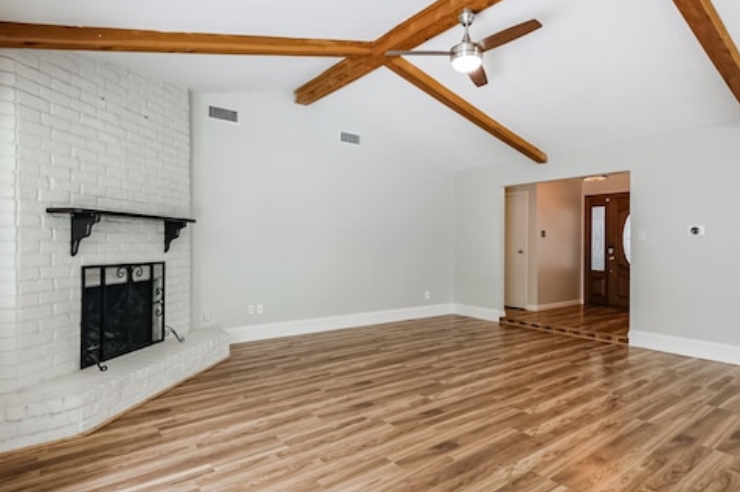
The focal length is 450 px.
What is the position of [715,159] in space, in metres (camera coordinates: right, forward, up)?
(3.72, 4.69, 0.94)

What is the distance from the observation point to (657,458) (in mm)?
2571

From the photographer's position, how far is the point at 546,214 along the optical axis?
7980 millimetres

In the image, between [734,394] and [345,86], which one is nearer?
[734,394]

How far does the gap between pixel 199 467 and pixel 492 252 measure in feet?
18.0

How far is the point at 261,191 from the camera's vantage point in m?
5.59

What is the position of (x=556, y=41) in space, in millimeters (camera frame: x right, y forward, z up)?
(1676, 3926, 1842)

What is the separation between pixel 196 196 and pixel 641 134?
525 centimetres

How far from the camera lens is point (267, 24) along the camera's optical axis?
11.3 ft

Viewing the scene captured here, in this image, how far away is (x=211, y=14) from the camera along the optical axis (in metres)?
3.15

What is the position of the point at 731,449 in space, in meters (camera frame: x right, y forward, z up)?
(2.19, 2.68, -1.23)

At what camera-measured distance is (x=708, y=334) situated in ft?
15.7

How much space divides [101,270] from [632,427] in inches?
161

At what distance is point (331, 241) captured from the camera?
620 centimetres

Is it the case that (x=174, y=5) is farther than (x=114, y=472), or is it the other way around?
(x=174, y=5)

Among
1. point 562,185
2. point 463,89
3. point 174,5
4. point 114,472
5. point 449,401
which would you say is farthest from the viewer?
point 562,185

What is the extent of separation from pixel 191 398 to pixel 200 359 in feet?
2.33

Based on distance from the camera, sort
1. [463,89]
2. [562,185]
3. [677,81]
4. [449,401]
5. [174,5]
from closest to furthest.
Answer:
[174,5] → [449,401] → [677,81] → [463,89] → [562,185]

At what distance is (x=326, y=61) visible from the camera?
4630 mm

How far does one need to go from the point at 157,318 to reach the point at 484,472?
3338 millimetres

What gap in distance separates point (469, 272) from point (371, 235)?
6.22ft

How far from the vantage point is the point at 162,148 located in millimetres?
4410

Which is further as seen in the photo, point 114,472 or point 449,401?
point 449,401
